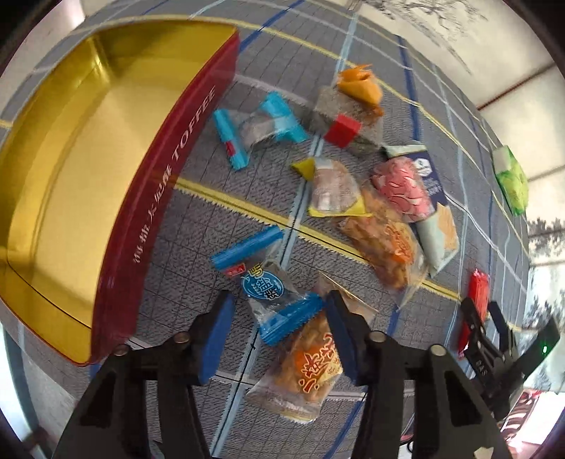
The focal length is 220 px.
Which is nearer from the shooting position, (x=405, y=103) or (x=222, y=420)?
(x=222, y=420)

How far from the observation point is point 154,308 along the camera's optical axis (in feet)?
0.38

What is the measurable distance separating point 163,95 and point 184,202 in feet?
0.34

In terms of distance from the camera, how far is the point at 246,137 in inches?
4.83

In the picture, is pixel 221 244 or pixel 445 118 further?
pixel 445 118

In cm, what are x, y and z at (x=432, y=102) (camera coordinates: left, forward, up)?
(-23.7, 22.5, 21.6)

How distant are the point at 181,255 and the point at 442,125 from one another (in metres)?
0.36

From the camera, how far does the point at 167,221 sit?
123 millimetres

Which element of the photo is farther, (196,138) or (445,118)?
(445,118)

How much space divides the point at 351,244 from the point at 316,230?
29 mm

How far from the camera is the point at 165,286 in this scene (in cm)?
11.8

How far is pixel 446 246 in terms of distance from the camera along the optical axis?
0.529 feet

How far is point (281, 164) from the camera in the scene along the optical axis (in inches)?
5.76

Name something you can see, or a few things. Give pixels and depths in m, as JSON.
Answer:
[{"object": "blue candy", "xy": [265, 289], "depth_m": 0.115}, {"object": "TOFFEE tin", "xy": [166, 197], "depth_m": 0.118}]

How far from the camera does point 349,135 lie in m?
0.14

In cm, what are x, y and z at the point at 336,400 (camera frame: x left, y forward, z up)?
(-4.4, 13.4, -12.7)

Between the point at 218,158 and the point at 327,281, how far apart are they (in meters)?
0.11

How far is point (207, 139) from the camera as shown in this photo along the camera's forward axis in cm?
13.5
